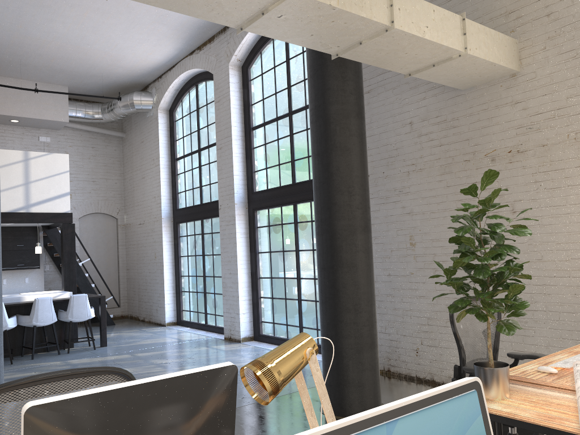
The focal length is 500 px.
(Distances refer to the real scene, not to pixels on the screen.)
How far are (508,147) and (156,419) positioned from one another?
4.39 m

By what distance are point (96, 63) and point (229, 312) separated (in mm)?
5707

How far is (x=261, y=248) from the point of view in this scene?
8.43 m

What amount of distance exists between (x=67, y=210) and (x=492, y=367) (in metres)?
8.65

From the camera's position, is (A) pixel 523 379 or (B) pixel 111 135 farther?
(B) pixel 111 135

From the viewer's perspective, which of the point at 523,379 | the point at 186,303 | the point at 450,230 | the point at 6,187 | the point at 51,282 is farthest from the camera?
the point at 51,282

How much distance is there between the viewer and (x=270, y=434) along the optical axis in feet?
13.5

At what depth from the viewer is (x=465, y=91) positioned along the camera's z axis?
197 inches

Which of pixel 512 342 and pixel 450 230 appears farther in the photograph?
pixel 450 230

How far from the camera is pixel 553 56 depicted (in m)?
4.33

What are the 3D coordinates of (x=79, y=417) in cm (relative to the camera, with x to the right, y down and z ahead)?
(-43, 39, 102)

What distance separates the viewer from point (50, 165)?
9.19 metres

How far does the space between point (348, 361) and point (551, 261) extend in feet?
6.44

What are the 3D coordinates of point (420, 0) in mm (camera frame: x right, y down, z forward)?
(966, -1661, 3717)

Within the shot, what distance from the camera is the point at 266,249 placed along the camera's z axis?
328 inches

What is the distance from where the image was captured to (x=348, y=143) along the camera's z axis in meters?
4.52

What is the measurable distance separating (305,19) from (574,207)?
2.73m

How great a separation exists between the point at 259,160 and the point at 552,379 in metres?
6.44

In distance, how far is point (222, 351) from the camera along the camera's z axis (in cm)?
770

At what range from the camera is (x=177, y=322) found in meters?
10.9

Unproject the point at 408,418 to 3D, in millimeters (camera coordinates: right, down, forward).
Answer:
(206, 335, 872)

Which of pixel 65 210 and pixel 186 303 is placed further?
pixel 186 303

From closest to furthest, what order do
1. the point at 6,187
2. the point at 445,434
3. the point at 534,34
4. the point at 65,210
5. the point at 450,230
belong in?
the point at 445,434 → the point at 534,34 → the point at 450,230 → the point at 6,187 → the point at 65,210
